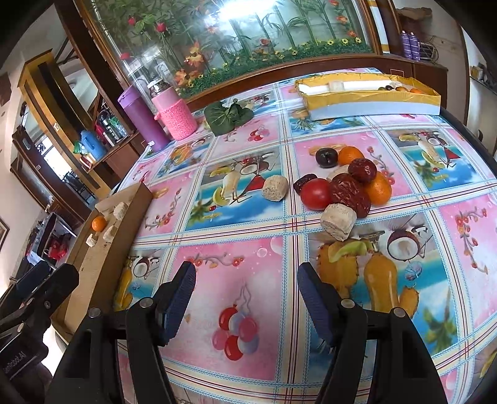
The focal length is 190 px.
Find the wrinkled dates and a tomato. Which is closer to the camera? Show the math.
Wrinkled dates: at (349, 193), depth ≈ 13.6 cm
Tomato: at (316, 194), depth ≈ 16.1 cm
Compare the depths: 13.6 < 16.1
Answer: wrinkled dates
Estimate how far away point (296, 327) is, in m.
0.118
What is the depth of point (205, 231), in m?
0.216
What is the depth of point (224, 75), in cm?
106.3
